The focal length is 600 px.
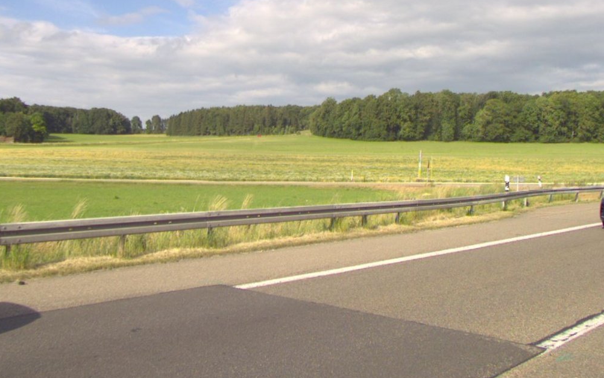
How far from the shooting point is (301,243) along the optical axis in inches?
500

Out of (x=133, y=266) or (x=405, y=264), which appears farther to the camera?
(x=405, y=264)

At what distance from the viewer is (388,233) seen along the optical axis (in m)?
15.0

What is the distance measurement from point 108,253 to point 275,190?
159 feet

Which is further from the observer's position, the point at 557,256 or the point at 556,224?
the point at 556,224

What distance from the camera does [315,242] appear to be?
1296 cm

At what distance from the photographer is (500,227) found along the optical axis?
1706 centimetres

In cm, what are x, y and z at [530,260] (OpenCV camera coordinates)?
(380, 115, 1070)

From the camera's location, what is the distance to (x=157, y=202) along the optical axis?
41.4 meters

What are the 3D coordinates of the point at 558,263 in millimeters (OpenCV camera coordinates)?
(4161, 1171, 10476)

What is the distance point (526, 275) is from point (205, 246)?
216 inches

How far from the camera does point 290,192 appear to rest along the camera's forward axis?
2179 inches

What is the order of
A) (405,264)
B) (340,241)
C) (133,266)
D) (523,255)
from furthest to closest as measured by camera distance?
(340,241), (523,255), (405,264), (133,266)

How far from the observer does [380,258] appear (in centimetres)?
1091

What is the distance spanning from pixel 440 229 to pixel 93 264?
32.6ft

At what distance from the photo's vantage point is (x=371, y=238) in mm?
13970

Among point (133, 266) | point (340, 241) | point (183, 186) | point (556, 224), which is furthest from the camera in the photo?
point (183, 186)

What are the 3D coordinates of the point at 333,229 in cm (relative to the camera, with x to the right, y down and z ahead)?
(71, 93, 1453)

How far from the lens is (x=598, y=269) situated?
996 cm

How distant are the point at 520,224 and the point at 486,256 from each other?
7.24 meters

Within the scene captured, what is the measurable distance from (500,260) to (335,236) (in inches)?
157

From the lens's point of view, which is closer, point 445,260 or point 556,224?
point 445,260

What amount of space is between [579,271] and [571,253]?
7.41 feet
